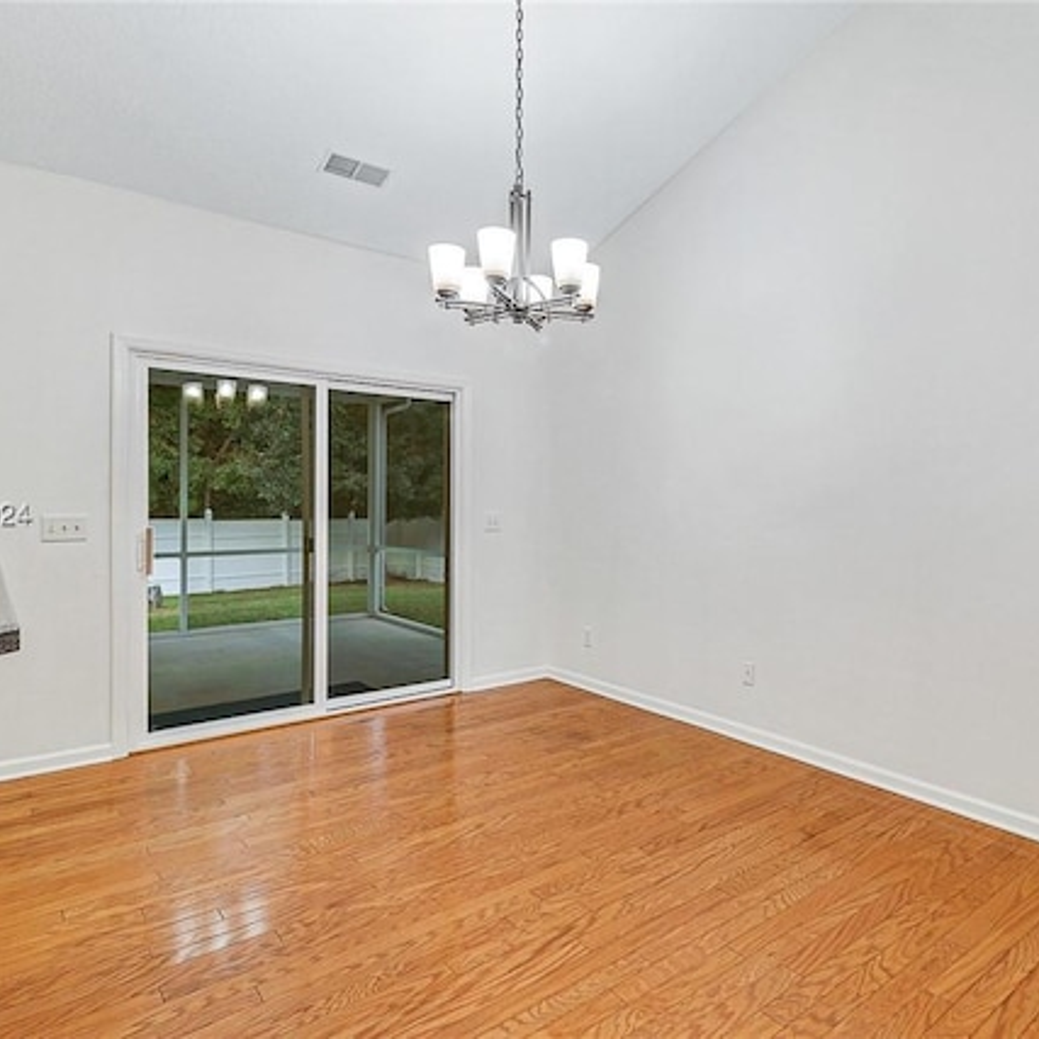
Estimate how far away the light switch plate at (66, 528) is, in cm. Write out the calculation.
Endpoints: (40, 528), (88, 528)
Real span ≈ 23.2 cm
Span in the image = 88 - 40 = 48 px
Focal length ≈ 750 px
Distance = focal length × real span / span in the image = 750 × 23.2 / 48 = 362.5 cm
